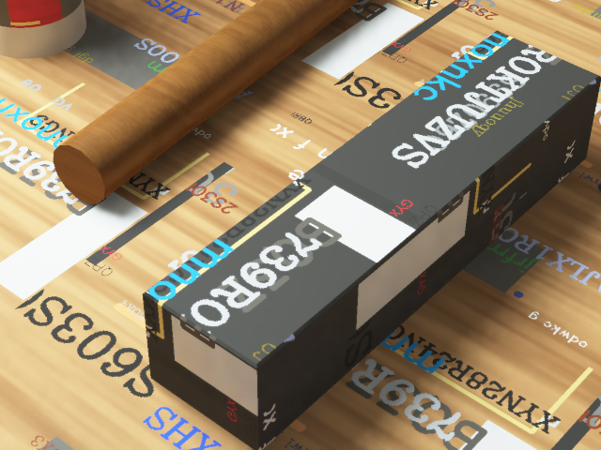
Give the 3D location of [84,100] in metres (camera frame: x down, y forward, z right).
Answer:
(-0.049, 0.532, -0.086)

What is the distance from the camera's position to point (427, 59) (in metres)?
0.555

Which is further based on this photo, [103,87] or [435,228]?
[103,87]

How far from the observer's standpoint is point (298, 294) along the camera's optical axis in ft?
1.302

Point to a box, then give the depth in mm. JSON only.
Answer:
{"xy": [365, 237], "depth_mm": 416}

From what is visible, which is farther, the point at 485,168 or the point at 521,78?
the point at 521,78

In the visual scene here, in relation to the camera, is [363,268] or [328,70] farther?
[328,70]

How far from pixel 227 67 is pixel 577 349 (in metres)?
0.174

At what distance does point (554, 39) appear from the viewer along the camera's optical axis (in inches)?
22.32

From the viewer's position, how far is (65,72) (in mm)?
546

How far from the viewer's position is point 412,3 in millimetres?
587

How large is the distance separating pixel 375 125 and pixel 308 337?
9.7 cm

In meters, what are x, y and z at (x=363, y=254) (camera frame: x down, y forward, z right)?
(0.009, 0.410, 0.019)

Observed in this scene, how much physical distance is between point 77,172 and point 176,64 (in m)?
0.062

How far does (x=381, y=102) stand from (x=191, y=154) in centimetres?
8.1

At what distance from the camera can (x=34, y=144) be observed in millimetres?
511

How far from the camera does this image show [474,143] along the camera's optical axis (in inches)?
17.75

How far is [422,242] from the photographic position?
42.4 cm
